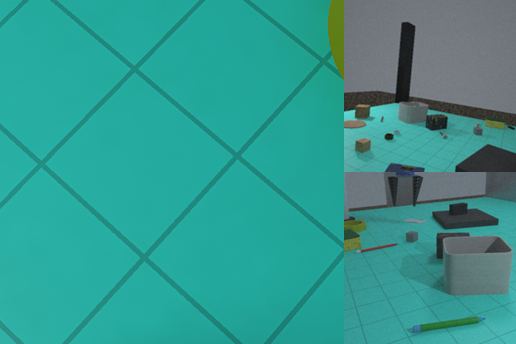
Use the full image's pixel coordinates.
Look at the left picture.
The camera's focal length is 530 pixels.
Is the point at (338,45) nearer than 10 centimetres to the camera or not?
No

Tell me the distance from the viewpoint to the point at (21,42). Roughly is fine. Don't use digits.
Twenty-two centimetres

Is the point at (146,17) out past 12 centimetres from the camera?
Yes

